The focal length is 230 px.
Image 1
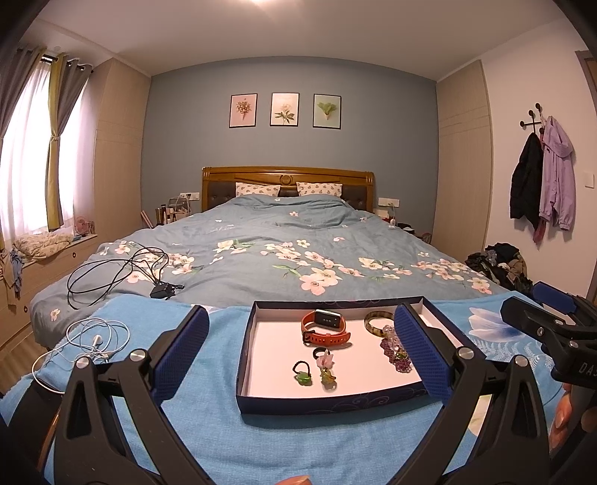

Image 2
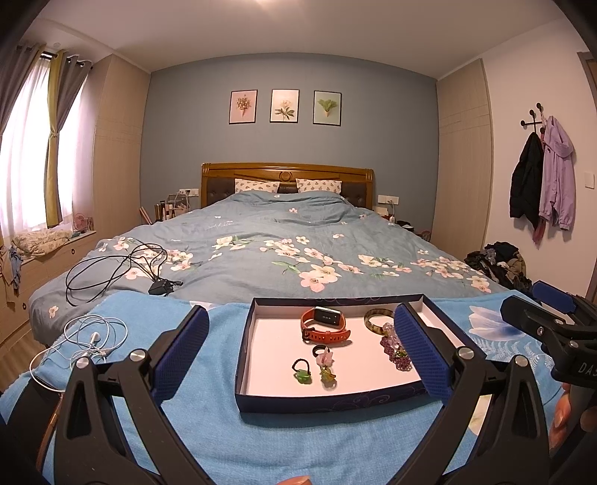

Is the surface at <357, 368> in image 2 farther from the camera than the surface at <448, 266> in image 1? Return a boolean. false
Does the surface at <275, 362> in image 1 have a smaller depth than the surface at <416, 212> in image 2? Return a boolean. true
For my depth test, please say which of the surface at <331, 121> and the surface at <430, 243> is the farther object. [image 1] surface at <430, 243>
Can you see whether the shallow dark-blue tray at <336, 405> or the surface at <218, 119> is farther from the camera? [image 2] surface at <218, 119>
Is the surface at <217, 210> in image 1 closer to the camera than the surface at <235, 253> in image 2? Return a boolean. false
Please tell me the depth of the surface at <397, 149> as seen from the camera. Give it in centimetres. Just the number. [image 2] 223
